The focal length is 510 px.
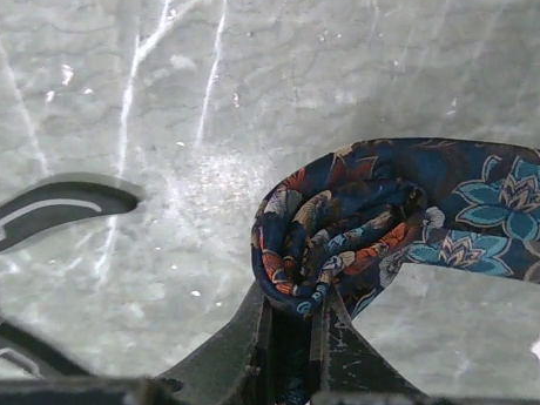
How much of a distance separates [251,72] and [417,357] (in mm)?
133

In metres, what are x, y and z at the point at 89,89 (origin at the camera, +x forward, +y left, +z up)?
(0.204, 0.068, 0.043)

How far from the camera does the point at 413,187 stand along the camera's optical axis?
160 millimetres

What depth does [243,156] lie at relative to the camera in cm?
19.5

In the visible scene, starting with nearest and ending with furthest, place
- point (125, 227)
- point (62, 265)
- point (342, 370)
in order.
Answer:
point (342, 370) < point (125, 227) < point (62, 265)

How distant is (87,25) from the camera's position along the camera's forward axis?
19.3 cm

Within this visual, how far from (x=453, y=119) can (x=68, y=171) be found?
156 mm

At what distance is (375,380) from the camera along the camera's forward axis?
0.075 meters

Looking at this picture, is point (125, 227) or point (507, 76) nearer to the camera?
point (507, 76)

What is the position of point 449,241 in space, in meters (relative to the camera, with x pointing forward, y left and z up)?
(0.171, -0.063, -0.013)

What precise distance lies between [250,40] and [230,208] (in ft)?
0.212

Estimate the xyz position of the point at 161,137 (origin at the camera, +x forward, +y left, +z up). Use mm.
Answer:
(202, 41, 25)

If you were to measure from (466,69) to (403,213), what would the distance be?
5.1 cm

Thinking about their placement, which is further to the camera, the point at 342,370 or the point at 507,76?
the point at 507,76

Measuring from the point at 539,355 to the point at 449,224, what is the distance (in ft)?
0.244

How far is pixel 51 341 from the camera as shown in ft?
0.881

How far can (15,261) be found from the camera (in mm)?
252

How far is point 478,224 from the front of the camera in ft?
0.539

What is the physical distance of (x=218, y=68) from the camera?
0.184 meters

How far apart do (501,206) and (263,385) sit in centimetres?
11.7

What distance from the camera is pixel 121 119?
0.670ft

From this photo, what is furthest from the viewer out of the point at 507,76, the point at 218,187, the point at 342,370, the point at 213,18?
the point at 218,187

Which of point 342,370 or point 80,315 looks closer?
point 342,370
